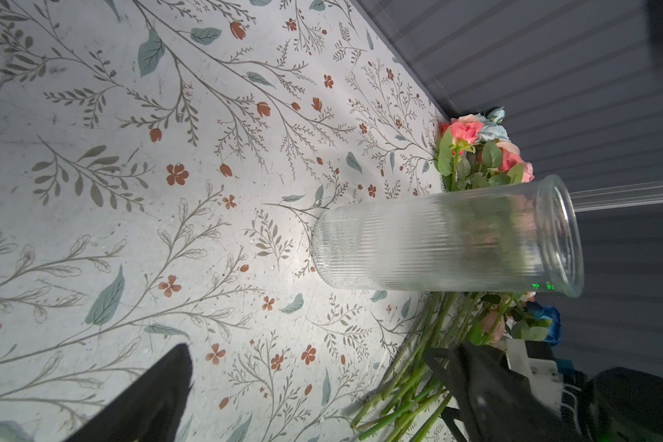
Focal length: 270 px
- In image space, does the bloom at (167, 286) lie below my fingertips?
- No.
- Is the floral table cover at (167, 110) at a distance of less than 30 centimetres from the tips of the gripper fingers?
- yes
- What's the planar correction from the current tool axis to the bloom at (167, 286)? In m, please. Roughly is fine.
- Move 0.11 metres left and 0.05 metres down.
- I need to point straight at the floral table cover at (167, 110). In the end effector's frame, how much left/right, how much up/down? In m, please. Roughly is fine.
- You'd move 0.12 metres left and 0.06 metres up.
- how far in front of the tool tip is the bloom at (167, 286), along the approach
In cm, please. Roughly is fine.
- Around 9 centimetres to go.
